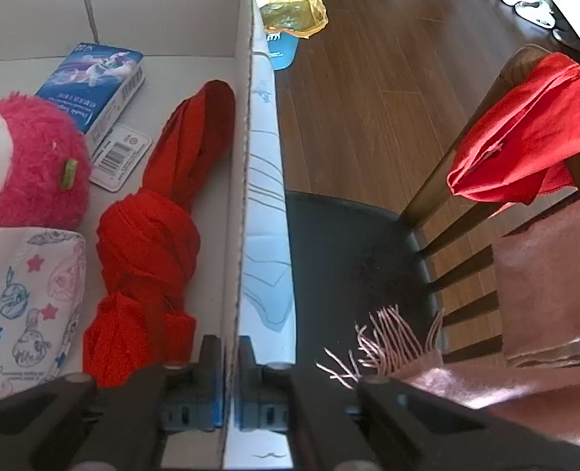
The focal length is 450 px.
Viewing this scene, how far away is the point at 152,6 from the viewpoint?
26.1 cm

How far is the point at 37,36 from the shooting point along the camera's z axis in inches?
10.48

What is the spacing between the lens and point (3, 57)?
27.3 centimetres

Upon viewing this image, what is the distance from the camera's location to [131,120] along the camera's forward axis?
0.847ft

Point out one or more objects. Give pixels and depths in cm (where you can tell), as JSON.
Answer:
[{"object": "blue packet", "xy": [93, 83], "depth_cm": 24.4}, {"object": "red cloth", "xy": [531, 143]}, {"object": "wooden chair", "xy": [428, 196]}, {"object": "pink plush toy", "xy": [15, 179]}, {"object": "white printed pouch", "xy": [20, 311]}]

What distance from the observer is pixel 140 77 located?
263 millimetres

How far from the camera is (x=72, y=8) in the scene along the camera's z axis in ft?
0.824
